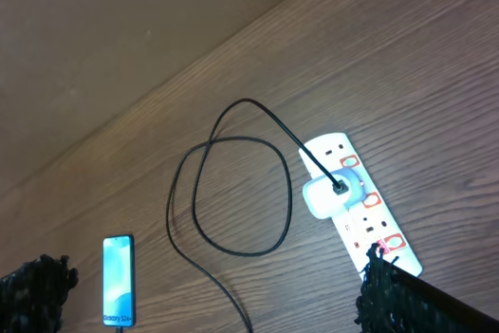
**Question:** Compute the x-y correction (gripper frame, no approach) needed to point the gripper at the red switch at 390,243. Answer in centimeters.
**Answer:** It's 20.2 centimeters right and 16.6 centimeters down in the gripper's frame.

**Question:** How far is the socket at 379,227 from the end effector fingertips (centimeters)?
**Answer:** approx 33.8 centimeters

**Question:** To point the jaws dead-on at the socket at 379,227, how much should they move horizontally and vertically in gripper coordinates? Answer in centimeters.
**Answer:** The alignment correction needed for the socket at 379,227 in the end effector's frame is 19.3 centimeters right and 15.4 centimeters down.

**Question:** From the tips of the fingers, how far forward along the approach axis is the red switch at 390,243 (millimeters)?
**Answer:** 216 millimeters.

